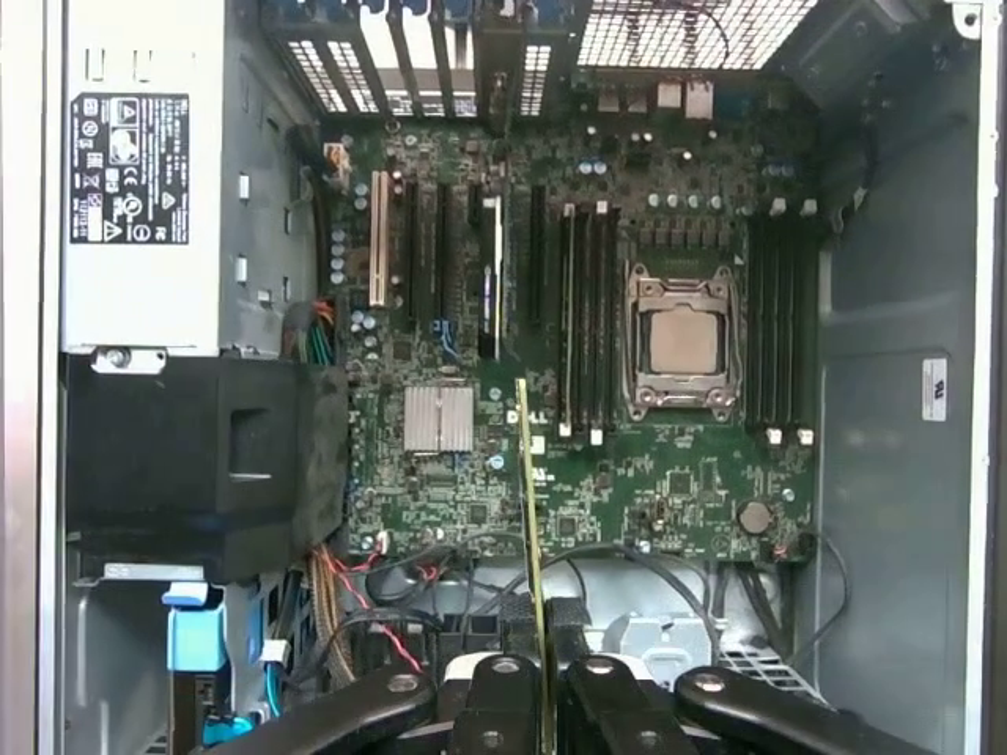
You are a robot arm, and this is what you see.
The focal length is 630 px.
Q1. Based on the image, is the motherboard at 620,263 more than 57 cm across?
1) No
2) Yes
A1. 1)

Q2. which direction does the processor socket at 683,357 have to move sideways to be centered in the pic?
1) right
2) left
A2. 2)

